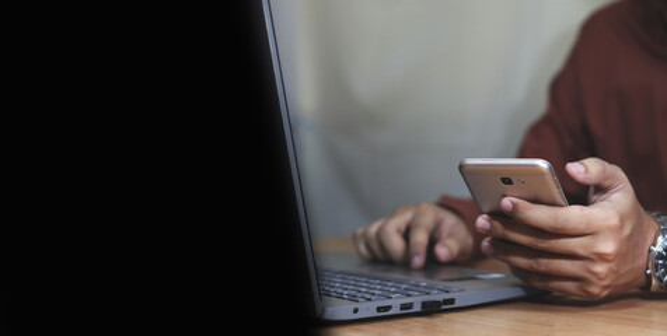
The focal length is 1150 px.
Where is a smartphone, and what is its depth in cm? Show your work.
Pixel: (510, 182)
Opposite edges: (463, 177), (562, 189)
Apparent size = √((562 − 463)² + (189 − 177)²) = 100 px
True size ≈ 7.3 cm
Distance from the camera = focal length × true size / apparent size = 1150 × 7.3 / 100 = 84.0 cm
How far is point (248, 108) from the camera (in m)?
0.749
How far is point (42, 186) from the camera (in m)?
0.687
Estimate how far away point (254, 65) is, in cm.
75.4
